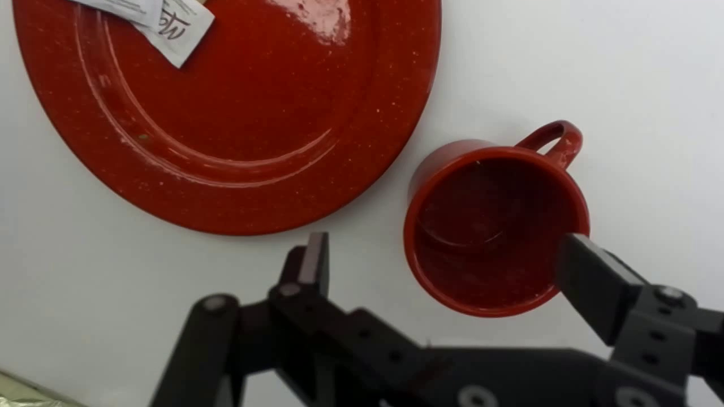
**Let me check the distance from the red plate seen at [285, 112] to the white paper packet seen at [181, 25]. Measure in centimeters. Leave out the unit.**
8.3

